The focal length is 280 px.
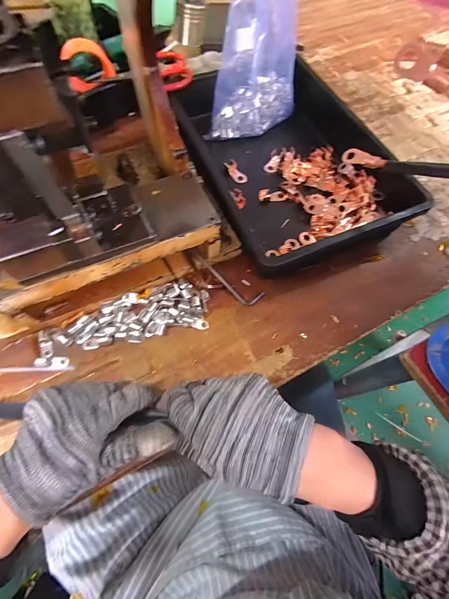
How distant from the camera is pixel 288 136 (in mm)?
535

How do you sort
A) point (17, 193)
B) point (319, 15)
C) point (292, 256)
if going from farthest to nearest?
point (319, 15) → point (292, 256) → point (17, 193)

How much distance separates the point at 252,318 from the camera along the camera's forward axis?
0.352 meters

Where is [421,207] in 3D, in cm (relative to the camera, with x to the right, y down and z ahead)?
(24.3, -11.3, 35.0)

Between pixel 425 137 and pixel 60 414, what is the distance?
67.1 cm

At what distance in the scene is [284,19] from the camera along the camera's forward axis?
384 millimetres

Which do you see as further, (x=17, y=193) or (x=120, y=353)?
(x=120, y=353)

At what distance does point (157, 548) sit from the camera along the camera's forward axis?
1.115 feet

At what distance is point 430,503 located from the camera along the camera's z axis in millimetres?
206

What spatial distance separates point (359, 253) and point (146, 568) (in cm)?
47.4

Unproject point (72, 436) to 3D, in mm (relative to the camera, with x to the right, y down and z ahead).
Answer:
(-100, 90, 188)

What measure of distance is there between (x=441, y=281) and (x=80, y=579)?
57.7cm

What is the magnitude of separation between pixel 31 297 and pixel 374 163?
0.394m

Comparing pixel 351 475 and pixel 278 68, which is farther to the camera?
pixel 278 68

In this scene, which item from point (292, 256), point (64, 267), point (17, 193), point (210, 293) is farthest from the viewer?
point (210, 293)

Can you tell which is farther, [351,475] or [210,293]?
[210,293]

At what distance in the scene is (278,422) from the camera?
21.1cm

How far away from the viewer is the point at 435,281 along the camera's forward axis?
0.381m

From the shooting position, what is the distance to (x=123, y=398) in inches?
8.30

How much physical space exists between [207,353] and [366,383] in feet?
1.107

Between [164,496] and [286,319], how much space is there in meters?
0.298

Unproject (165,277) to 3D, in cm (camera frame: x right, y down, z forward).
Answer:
(-7.5, -2.8, 36.0)

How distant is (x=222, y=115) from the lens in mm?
463
